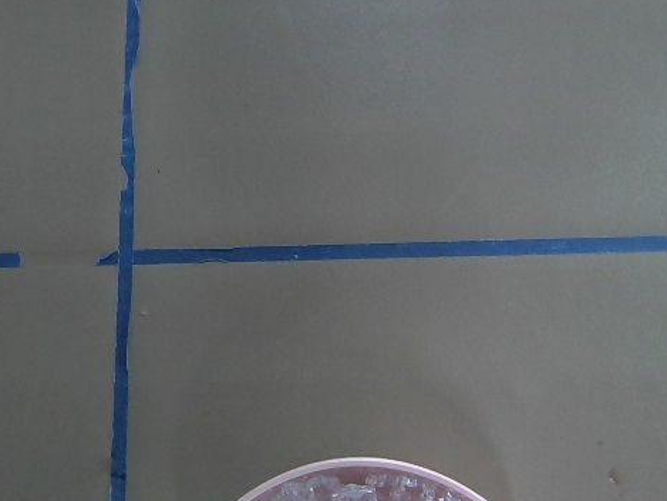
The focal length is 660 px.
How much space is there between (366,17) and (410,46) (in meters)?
0.036

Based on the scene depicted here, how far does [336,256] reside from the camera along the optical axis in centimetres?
43.1

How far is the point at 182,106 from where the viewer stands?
44.5cm

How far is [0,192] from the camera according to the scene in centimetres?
44.5

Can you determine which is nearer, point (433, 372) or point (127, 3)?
point (433, 372)

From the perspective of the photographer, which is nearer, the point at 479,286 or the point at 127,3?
the point at 479,286

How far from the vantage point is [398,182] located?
43.3 centimetres

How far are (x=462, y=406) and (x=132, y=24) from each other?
13.38 inches

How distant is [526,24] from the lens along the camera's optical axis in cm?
43.9

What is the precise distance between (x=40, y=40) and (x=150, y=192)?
138 mm

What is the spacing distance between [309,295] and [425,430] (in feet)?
0.366

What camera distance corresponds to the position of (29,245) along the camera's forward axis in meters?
0.441

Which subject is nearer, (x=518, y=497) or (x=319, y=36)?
(x=518, y=497)

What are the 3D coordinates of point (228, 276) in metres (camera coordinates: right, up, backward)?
(-0.069, -0.017, -0.433)

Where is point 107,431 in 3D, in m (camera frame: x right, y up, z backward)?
(-0.146, -0.117, -0.427)

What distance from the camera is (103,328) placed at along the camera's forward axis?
17.06 inches

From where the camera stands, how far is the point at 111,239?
0.438 metres

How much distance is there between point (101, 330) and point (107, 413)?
53 mm

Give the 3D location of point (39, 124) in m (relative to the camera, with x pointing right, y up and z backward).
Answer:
(-0.204, 0.087, -0.448)

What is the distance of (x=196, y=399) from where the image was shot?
426mm

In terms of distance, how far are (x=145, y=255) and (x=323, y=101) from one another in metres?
0.157
